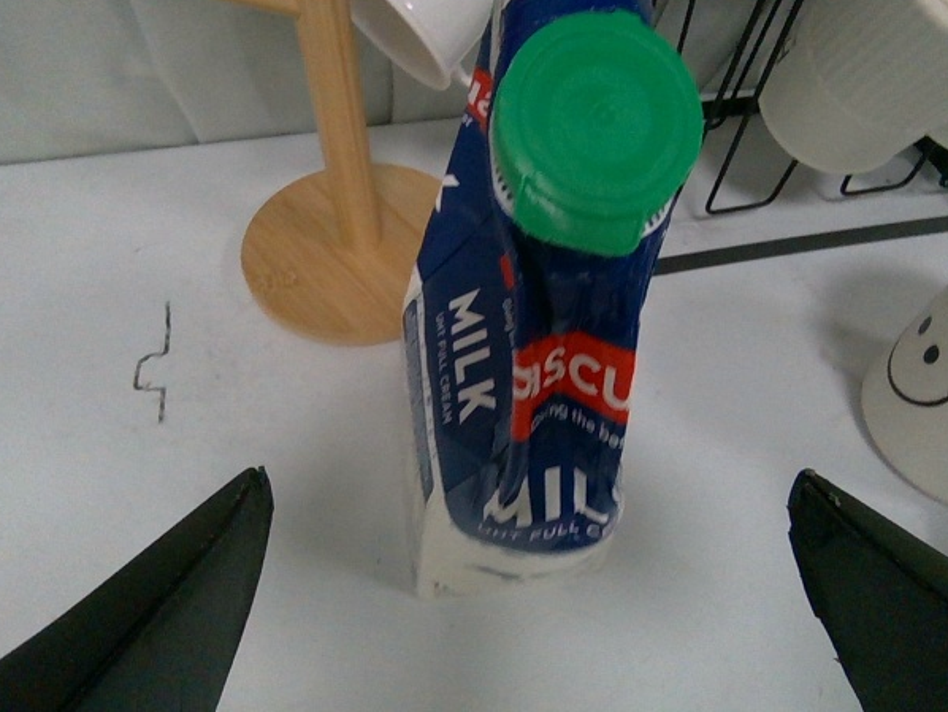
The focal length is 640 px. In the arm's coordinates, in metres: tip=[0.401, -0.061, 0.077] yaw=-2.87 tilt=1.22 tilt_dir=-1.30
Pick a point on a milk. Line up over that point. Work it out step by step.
Milk: pixel (565, 349)
Spot straight below the gripper: (475, 686)
Error right in the image: about 0.009 m
Error up in the image: about 0.020 m
Image right, in the arm's axes = (cos(yaw), sin(yaw)) = (cos(-2.87), sin(-2.87)) = (-0.963, -0.268)
Image up, in the arm's axes = (-sin(yaw), cos(yaw)) = (0.268, -0.963)
Move = error right * image right + error up * image up = 0.009 * (-0.963, -0.268) + 0.020 * (0.268, -0.963) = (-0.003, -0.022) m
Goal = tip + move = (0.401, -0.061) + (-0.003, -0.022) = (0.398, -0.083) m
Length of the move = sqrt((-0.003)^2 + (-0.022)^2) = 0.022 m
Lined up already (within 0.02 m)? 0.022 >= 0.02, so no
